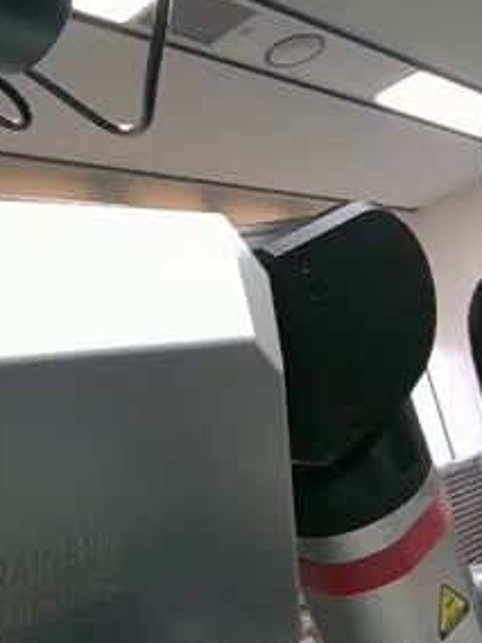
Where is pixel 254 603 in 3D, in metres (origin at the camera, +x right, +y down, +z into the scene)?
(0.005, 0.083, 0.271)

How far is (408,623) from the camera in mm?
421

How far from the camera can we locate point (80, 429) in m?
0.223

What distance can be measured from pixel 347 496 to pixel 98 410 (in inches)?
8.10

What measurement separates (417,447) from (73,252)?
23.6cm

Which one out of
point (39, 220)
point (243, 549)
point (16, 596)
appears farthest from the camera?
point (243, 549)

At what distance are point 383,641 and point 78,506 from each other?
0.251 meters

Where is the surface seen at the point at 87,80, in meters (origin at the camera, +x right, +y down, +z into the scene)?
(-0.657, -1.038, 3.829)

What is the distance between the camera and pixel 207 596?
0.256m

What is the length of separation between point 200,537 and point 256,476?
2.7 centimetres

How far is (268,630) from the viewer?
0.907 ft

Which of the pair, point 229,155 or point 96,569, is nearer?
point 96,569

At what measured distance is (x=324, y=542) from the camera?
16.33 inches

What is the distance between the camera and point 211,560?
25.7 centimetres

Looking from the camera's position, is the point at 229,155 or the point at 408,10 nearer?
the point at 408,10

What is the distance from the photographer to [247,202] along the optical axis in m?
5.684

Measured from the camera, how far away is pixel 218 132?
448.2cm

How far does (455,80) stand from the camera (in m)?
4.290

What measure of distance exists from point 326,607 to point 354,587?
0.070ft

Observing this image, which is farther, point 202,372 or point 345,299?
point 345,299

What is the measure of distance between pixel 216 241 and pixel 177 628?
116 mm

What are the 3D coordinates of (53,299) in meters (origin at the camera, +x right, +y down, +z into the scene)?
(-0.047, -0.006, 0.229)

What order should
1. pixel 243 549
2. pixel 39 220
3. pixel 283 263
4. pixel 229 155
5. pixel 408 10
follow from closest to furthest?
pixel 39 220 → pixel 243 549 → pixel 283 263 → pixel 408 10 → pixel 229 155
